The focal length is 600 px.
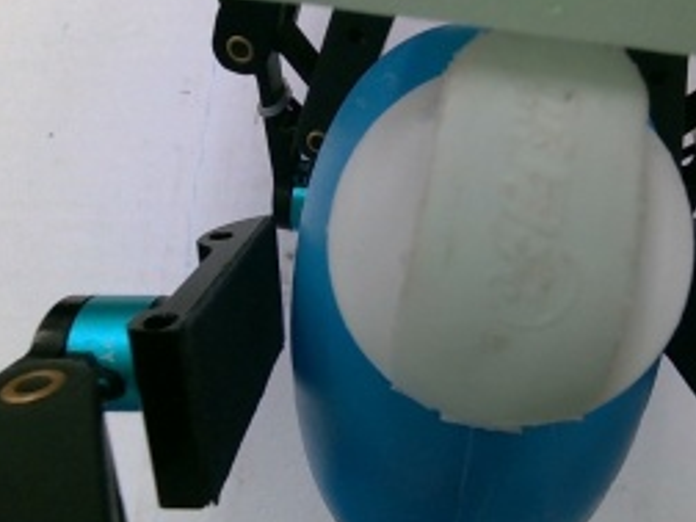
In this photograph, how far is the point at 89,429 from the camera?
0.065 m

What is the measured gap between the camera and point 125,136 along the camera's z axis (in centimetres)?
30.9

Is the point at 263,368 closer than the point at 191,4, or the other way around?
the point at 263,368

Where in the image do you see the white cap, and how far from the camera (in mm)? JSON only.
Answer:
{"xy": [512, 274], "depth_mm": 58}

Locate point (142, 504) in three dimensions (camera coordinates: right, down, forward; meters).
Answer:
(-0.093, 0.111, 0.289)

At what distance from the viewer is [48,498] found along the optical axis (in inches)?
2.22

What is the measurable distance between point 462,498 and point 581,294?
0.184 ft

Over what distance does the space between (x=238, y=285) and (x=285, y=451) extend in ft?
0.667

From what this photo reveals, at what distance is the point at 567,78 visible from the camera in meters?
0.057

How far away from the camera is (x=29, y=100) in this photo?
320 millimetres

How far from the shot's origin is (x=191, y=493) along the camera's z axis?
3.37 inches

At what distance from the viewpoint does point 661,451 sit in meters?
0.253

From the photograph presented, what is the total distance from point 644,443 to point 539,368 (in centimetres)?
22.4

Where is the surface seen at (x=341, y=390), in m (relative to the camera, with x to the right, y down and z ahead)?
(-0.001, 0.022, 0.103)

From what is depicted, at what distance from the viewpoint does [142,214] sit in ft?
0.995

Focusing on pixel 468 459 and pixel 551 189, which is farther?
pixel 468 459

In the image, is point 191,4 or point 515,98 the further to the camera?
point 191,4
